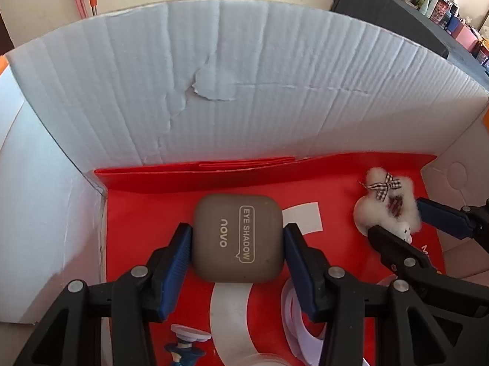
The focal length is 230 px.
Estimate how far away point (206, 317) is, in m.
0.11
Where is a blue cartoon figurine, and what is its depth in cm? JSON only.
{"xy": [182, 362], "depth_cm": 7.9}
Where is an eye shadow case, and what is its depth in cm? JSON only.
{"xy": [237, 238], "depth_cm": 10.8}
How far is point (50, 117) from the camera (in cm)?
7.0
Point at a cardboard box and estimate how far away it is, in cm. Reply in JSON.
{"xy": [237, 80], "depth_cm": 8.2}
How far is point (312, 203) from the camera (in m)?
0.14
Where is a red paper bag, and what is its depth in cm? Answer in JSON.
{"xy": [148, 210], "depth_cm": 12.9}
